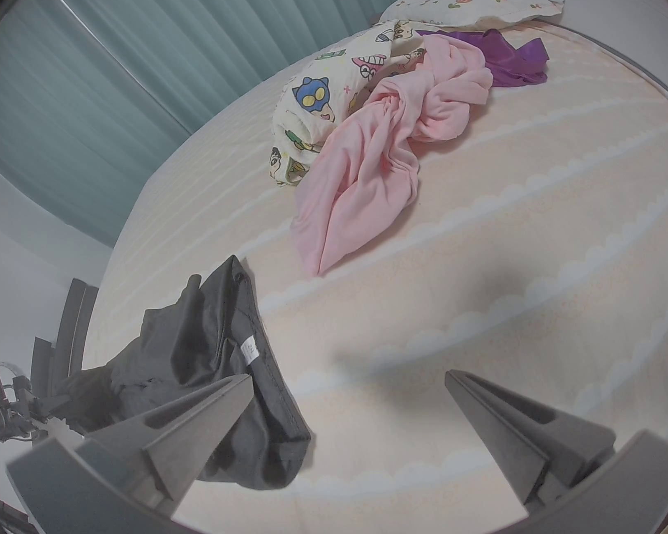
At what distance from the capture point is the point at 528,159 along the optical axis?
13.8 cm

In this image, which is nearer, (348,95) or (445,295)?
(445,295)

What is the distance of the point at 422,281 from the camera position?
0.14 m

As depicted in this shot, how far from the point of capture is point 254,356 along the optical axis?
17.2 cm

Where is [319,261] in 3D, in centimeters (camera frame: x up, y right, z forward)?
(0.5, -1.1, 16.5)

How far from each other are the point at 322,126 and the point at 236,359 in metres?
0.23

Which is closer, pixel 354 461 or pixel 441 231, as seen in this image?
pixel 354 461

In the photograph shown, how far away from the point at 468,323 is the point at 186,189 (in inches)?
24.41

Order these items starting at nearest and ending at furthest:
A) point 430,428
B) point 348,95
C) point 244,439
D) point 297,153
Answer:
1. point 430,428
2. point 244,439
3. point 348,95
4. point 297,153

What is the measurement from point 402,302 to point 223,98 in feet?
5.30

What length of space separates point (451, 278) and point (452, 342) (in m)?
0.04

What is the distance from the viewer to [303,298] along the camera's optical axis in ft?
0.58

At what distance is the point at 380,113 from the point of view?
0.486 feet

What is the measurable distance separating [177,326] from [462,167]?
337 millimetres

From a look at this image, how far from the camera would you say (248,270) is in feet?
0.72

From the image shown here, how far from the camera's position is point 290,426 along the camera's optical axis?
5.18 inches

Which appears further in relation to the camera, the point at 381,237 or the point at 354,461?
the point at 381,237

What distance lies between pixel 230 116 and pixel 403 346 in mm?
941

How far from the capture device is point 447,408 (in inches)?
3.98

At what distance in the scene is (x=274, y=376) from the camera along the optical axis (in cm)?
15.7

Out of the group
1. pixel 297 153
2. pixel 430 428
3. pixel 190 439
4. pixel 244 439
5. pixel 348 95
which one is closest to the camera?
pixel 190 439

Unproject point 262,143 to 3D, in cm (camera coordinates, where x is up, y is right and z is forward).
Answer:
(23.5, -13.9, 36.5)

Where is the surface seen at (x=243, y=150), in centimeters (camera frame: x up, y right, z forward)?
(23.8, -18.6, 39.0)
